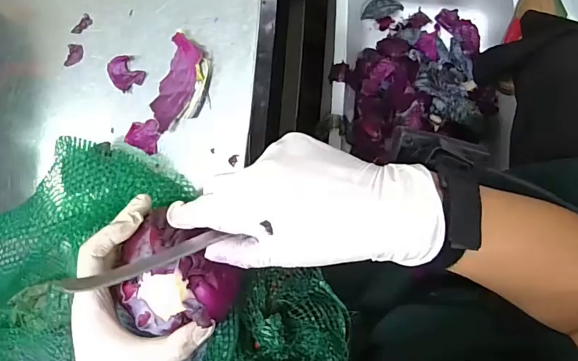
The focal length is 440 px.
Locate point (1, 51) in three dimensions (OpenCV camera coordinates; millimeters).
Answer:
(-380, -180, 482)

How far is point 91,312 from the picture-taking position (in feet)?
0.888

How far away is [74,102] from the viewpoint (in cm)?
43.9

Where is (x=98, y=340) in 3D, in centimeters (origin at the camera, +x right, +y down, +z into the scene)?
(-12.9, 11.2, 27.1)

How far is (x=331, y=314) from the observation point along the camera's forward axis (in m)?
0.415

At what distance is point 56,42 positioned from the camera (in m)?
0.447

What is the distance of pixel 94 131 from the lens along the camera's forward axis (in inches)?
16.94

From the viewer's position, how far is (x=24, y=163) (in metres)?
0.467

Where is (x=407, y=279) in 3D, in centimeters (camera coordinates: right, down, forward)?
(15.0, 12.1, 52.6)

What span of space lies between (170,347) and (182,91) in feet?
0.772

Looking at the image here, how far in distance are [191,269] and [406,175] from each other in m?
0.149

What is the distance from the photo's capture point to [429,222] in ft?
0.781

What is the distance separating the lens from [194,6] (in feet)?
1.313

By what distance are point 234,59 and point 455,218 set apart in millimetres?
251

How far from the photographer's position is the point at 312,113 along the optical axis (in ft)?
3.357
